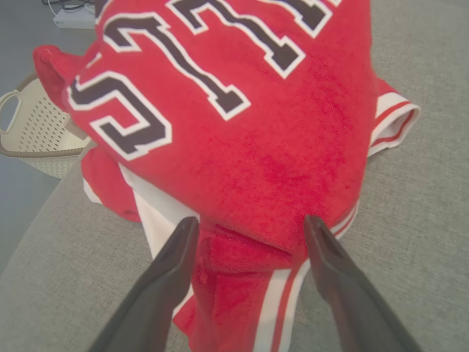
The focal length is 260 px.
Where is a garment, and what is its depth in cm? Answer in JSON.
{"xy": [219, 90], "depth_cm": 9.6}
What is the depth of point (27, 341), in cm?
14.5
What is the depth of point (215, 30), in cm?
10.2
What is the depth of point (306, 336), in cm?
13.2
